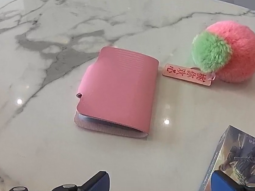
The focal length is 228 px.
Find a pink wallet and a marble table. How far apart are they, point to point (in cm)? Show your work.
Pink wallet: at (116, 95), depth ~ 21.2 cm
Marble table: at (8, 64), depth ~ 25.1 cm
Offset across the image ~ 17.5 cm
Depth offset = 25.1 - 21.2 = 3.9 cm
Straight-line distance = sqrt(offset across the image**2 + depth offset**2) = sqrt(17.5**2 + 3.9**2) = 17.9 cm
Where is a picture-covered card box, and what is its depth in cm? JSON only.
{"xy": [241, 164], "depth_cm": 18.3}
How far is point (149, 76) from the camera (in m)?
0.239
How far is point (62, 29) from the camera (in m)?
0.303
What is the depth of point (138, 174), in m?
0.193
